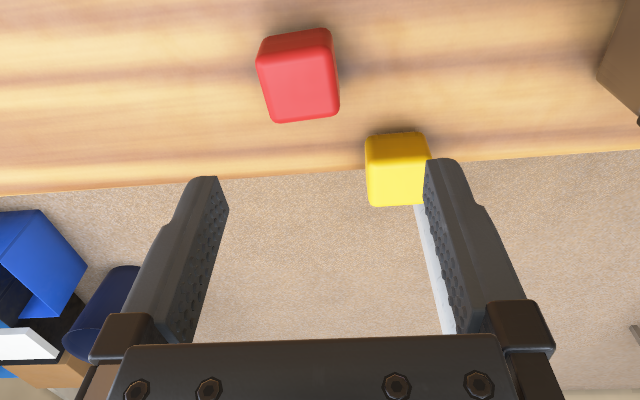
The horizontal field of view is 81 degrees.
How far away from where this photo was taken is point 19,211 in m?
1.386

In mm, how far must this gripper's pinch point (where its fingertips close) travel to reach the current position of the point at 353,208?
1231

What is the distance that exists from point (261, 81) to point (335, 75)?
4.0 cm

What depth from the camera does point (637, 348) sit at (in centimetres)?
202.1

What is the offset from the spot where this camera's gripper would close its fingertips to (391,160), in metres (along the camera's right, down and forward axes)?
(0.045, -0.020, 0.108)

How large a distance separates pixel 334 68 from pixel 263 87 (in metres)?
0.040

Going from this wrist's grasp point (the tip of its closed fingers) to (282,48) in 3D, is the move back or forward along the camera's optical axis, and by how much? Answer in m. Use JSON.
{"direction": "forward", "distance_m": 0.067}

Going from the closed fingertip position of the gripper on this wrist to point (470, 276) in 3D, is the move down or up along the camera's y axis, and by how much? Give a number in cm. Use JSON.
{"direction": "down", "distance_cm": 2.3}

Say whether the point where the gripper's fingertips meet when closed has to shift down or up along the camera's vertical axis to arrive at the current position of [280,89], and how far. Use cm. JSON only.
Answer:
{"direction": "up", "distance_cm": 5.5}

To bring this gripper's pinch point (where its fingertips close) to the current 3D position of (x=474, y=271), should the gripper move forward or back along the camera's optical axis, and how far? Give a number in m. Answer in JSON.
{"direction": "back", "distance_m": 0.042}

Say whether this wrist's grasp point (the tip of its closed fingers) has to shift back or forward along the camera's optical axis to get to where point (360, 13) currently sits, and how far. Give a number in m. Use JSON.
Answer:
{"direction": "forward", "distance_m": 0.081}

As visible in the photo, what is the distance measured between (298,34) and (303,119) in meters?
0.046

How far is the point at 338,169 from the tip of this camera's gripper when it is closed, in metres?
0.160

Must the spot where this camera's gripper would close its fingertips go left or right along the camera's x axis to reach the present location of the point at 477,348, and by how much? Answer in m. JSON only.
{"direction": "right", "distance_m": 0.026}

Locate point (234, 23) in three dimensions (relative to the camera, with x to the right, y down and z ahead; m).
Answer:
(-0.049, -0.101, 0.216)

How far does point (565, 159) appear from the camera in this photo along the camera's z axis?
119.1 cm

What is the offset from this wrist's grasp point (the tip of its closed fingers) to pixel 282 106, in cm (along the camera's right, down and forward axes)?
(-2.1, -4.7, 8.1)

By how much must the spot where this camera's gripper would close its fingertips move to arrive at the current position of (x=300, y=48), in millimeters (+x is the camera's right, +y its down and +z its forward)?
(-11, -73, 63)

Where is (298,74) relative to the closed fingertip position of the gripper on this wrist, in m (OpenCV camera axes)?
(-0.012, -0.061, 0.068)

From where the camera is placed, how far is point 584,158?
1.187 metres
